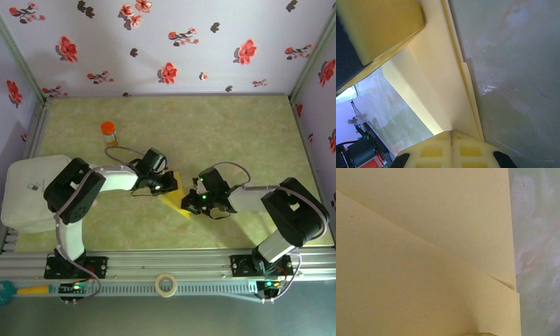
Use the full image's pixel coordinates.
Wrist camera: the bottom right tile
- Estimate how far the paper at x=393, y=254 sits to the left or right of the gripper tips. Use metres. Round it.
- Left by 0.02 m.
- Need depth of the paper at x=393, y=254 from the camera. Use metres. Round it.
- ~0.06 m.
